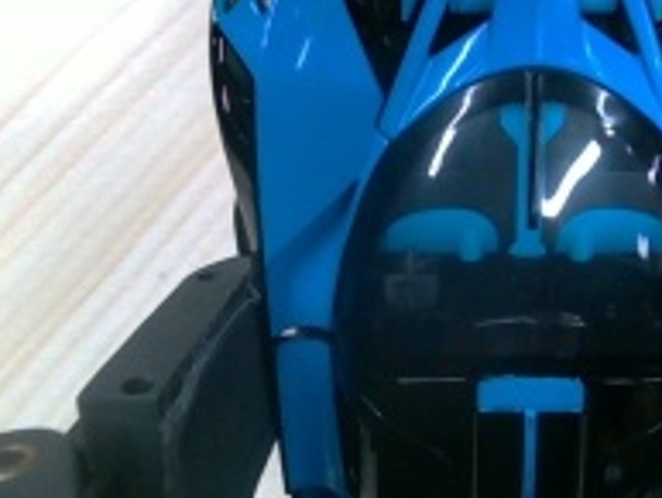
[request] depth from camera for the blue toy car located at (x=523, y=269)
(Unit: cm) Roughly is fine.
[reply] Approx. 7 cm
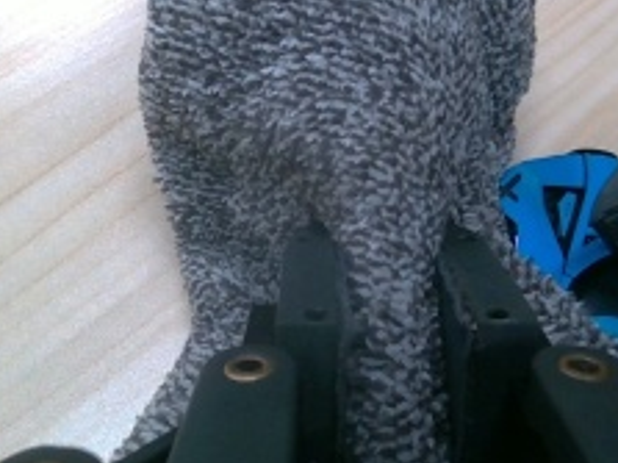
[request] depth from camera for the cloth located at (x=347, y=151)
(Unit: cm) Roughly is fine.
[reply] Approx. 9 cm
